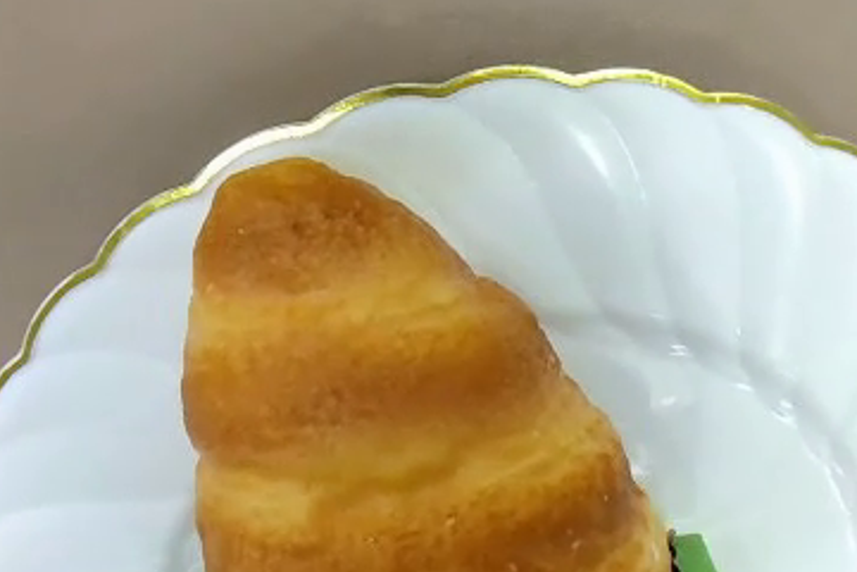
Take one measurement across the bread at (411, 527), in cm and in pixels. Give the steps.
True span ~ 6.2 cm
Opposite edges: (205, 559), (643, 493)
Span in pixels = sqrt((643 - 205)**2 + (559 - 493)**2) = 443 px
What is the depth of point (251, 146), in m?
0.12
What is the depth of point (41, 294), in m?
0.14
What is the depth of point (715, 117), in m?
0.12
